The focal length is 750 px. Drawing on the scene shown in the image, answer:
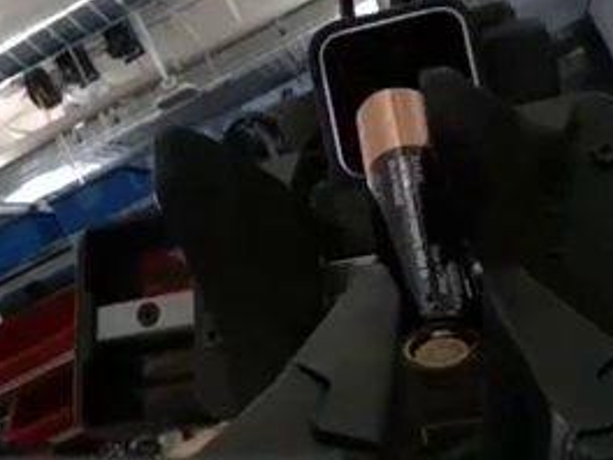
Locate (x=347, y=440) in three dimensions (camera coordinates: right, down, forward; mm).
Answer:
(3, 17, 62)

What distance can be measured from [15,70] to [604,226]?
165.01 inches

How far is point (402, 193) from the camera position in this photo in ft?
0.352

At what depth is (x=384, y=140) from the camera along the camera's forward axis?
116 mm

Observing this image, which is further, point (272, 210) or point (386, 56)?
point (386, 56)

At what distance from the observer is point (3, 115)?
4.454 m

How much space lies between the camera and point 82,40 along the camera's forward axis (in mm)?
3949

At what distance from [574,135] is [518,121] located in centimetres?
2.8

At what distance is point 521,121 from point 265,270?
5.5 cm

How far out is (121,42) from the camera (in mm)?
4274

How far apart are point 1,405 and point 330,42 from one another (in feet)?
12.274

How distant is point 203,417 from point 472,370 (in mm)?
98

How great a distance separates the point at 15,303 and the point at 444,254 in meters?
3.978

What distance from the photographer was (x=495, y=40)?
203 mm

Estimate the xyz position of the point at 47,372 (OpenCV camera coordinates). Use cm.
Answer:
(-117.0, 64.4, 355.2)

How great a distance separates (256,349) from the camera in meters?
0.143

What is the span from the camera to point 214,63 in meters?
4.531

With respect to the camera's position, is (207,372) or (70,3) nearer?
(207,372)

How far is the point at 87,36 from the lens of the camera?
12.966 ft

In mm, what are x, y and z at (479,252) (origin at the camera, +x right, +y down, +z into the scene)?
(26, 3, 110)

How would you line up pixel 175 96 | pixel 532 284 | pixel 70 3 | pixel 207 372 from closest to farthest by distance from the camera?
1. pixel 532 284
2. pixel 207 372
3. pixel 70 3
4. pixel 175 96

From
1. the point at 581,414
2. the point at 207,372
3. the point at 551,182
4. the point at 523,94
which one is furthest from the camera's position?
the point at 523,94
